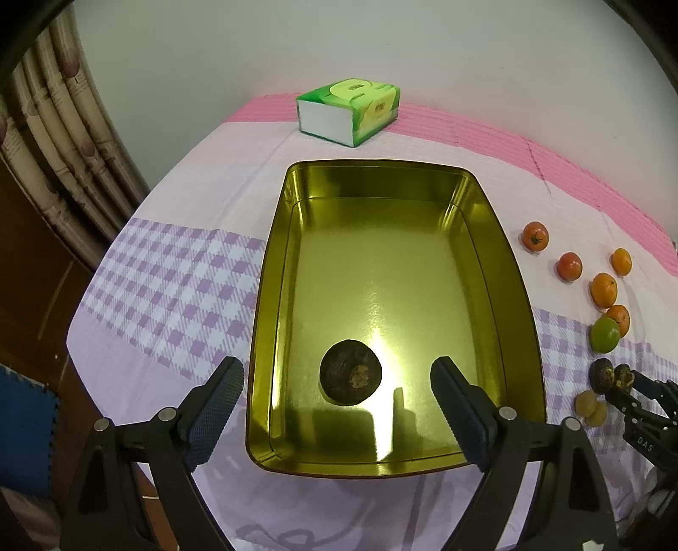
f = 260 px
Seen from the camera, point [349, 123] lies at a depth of 27.8 centimeters.
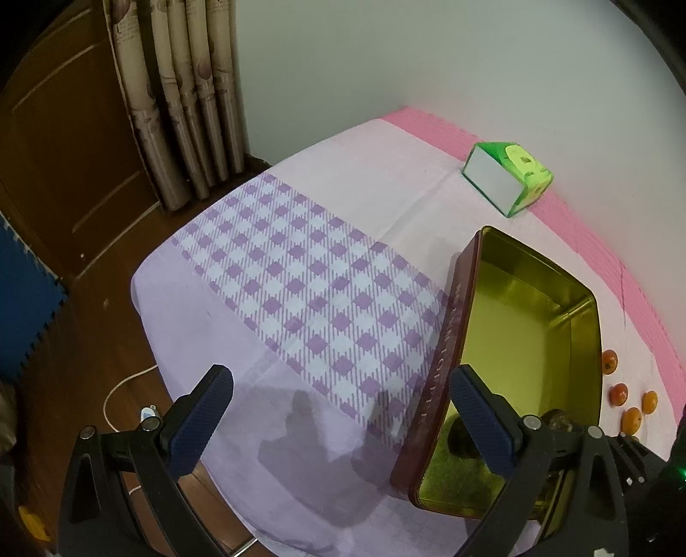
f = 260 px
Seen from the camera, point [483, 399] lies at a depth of 7.8 centimeters.
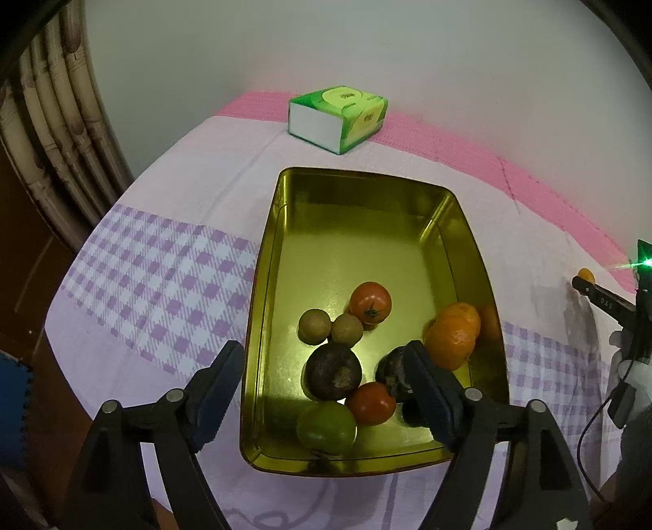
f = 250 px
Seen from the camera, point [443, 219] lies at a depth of 24.2 centimeters.
